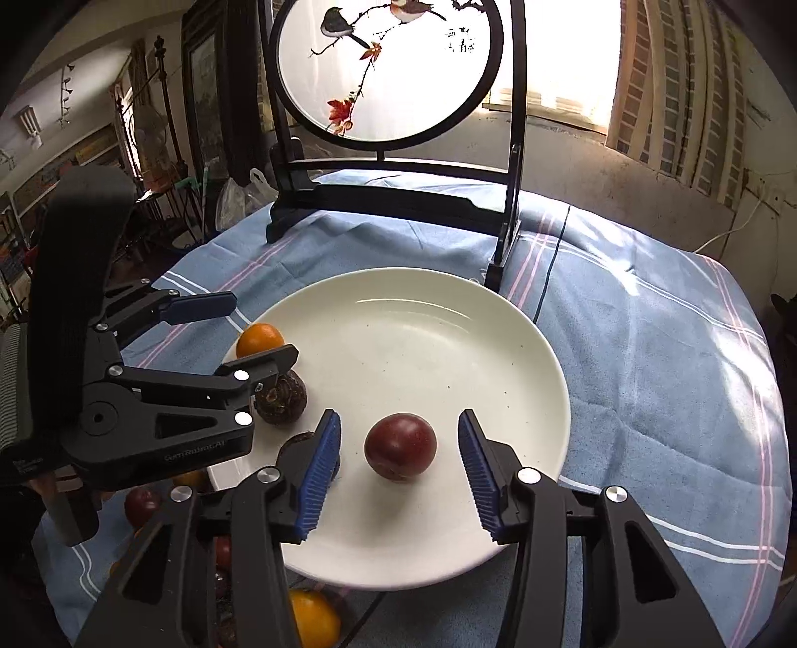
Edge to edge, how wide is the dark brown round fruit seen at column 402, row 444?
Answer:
40 mm.
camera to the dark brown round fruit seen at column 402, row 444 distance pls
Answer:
154 mm.
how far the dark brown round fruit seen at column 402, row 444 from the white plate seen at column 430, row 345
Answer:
112 mm.
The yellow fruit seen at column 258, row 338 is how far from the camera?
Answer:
200 mm.
